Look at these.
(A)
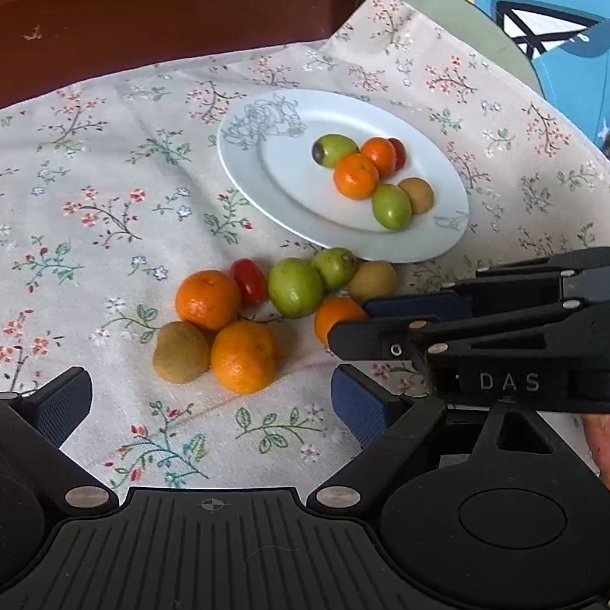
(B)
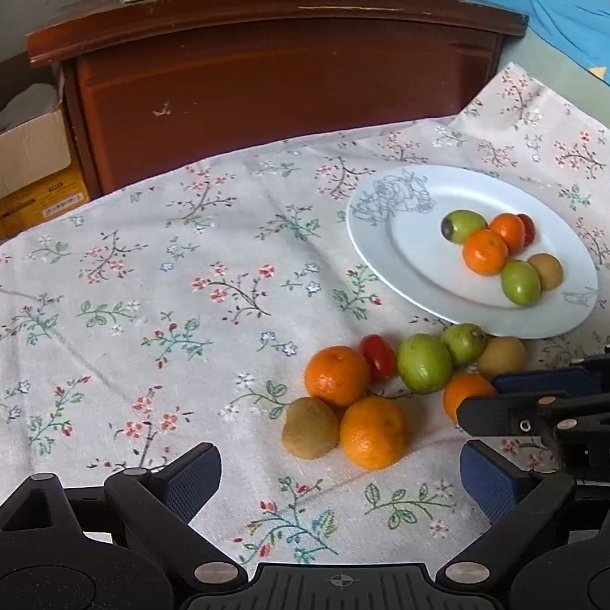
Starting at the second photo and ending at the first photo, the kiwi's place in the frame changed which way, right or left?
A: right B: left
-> B
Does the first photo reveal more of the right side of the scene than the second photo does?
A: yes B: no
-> A
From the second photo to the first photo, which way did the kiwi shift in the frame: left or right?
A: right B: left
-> B
